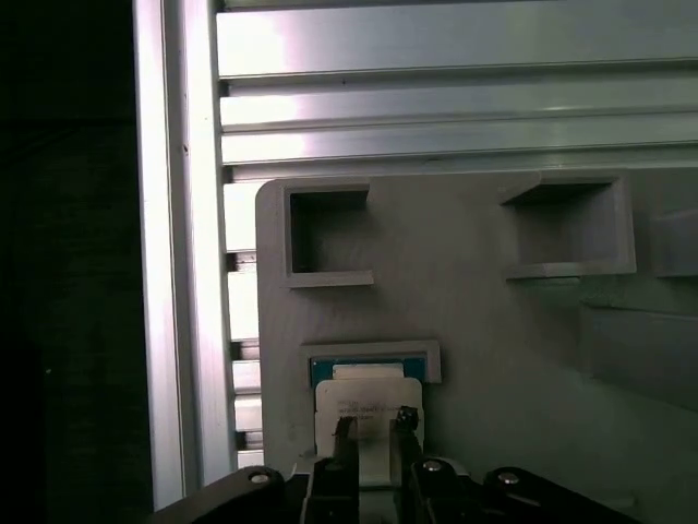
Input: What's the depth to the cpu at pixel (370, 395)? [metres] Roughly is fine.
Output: About 0.17 m.
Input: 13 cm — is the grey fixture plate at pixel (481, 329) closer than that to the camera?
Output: No
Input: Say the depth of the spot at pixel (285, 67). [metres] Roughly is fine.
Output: It's 0.20 m away.
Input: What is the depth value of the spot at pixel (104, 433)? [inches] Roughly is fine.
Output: Close to 40 in.
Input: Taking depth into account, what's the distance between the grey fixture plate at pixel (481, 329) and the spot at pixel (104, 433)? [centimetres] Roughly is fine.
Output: 109 cm or so.
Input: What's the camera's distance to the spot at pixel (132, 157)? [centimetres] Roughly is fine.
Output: Its depth is about 103 cm.
